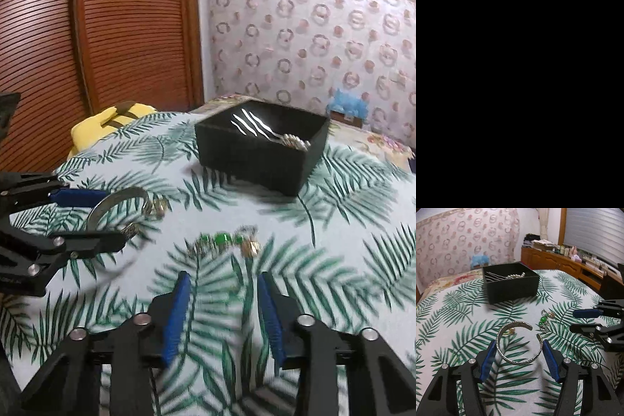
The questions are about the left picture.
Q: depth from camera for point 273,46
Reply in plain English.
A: Depth: 156.2 cm.
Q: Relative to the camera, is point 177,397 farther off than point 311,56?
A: no
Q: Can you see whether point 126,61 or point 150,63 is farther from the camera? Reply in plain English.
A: Probably point 150,63.
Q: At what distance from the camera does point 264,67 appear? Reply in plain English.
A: It's roughly 175.5 cm from the lens.
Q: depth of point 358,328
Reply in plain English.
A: Somewhere near 10.7 cm.
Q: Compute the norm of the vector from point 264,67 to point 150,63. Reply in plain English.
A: I get 129.4 cm.
